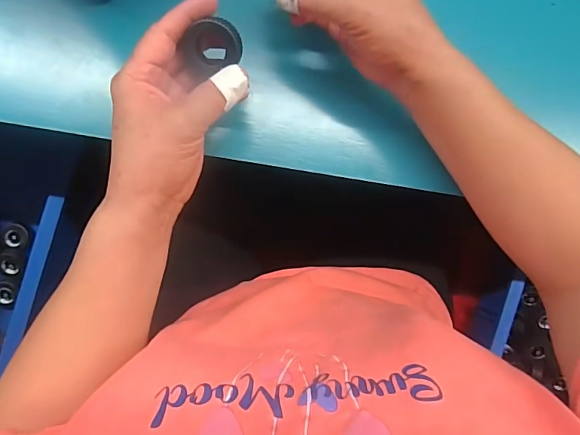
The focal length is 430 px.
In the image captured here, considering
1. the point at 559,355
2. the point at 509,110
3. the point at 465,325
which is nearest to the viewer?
the point at 509,110

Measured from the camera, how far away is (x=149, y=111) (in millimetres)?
255

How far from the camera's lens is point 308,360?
0.266 meters

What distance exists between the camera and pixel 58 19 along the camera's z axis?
0.340m

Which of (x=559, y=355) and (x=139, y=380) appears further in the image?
(x=559, y=355)

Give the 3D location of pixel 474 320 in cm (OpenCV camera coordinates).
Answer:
(26.9, 14.9, 63.3)

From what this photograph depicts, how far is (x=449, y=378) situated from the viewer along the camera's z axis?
241 mm

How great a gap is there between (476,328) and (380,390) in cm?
47.0

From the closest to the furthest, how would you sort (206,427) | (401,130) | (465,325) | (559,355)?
(206,427)
(559,355)
(401,130)
(465,325)

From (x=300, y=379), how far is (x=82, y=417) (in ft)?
0.376

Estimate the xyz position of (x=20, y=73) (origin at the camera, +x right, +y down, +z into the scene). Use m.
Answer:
(-0.213, -0.114, 0.334)

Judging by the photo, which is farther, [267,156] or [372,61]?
[267,156]

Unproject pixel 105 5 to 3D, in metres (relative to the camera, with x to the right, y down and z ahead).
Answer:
(-0.152, -0.174, 0.344)

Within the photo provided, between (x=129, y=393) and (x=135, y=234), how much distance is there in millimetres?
91

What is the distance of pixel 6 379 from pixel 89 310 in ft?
0.247

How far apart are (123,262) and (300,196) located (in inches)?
13.09

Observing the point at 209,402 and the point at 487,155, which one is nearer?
the point at 209,402

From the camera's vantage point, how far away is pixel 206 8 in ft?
0.908

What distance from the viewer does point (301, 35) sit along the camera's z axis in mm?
378

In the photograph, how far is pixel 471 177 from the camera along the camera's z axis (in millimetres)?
305

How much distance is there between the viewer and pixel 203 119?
0.260 m

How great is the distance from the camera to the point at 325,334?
304mm

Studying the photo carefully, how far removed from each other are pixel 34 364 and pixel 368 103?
31.5cm
